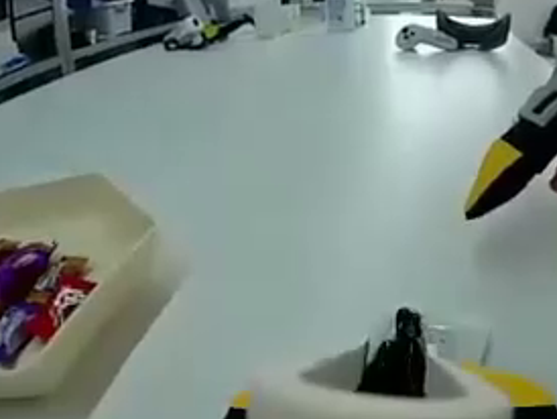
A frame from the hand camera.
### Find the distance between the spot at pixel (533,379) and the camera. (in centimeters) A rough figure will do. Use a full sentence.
Measured from the camera, the spot at pixel (533,379) is 15 cm away.

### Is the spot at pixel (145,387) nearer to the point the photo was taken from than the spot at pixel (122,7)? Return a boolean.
True

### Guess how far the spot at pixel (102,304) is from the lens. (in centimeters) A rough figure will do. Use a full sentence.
The spot at pixel (102,304) has a depth from the camera of 20 cm.

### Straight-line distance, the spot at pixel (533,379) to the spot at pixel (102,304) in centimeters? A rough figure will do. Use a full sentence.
The estimated distance from the spot at pixel (102,304) to the spot at pixel (533,379) is 20 cm.

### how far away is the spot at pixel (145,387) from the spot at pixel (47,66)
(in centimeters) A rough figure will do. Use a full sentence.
A straight line from the spot at pixel (47,66) to the spot at pixel (145,387) would be 236 cm long.

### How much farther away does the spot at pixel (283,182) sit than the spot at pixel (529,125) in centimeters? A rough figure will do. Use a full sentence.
The spot at pixel (283,182) sits deeper in the scene than the spot at pixel (529,125), by 13 cm.

